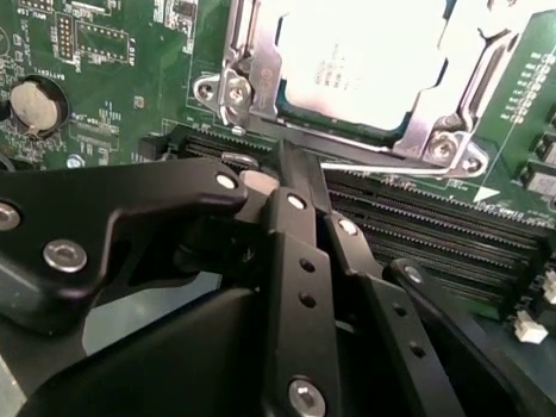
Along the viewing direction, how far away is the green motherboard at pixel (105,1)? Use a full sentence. The green motherboard at pixel (105,1) appears at a camera distance of 15.7 centimetres.
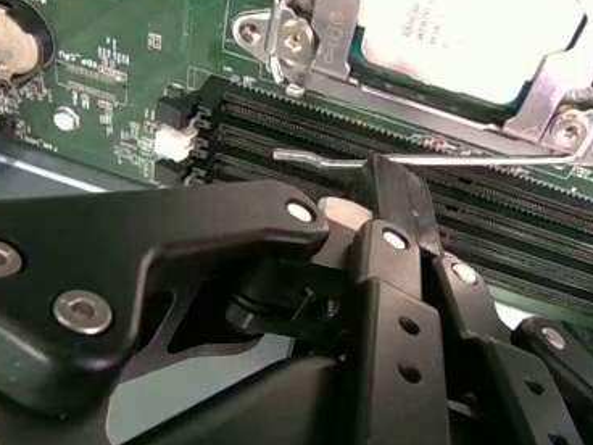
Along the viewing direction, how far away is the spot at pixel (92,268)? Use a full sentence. The spot at pixel (92,268) appears at a camera distance of 8.1 centimetres.
